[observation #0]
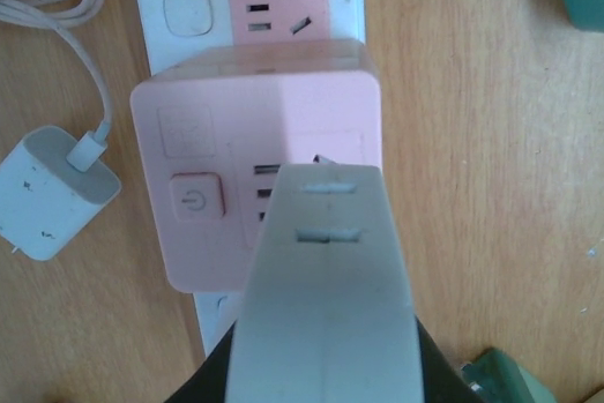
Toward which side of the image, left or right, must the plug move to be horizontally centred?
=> right
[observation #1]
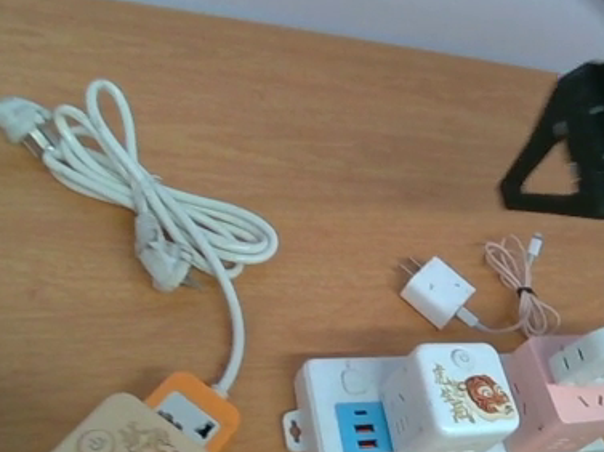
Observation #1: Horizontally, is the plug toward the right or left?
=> right
